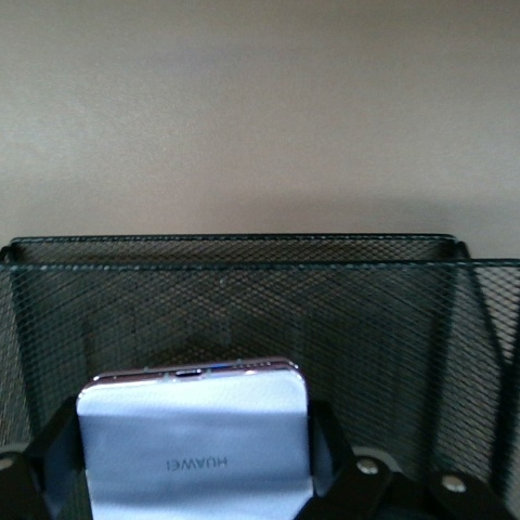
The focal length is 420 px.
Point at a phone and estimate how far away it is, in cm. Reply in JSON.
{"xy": [195, 434], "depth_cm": 13.5}
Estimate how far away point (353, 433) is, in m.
0.242
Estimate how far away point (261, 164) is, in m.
0.214
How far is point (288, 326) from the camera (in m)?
0.228
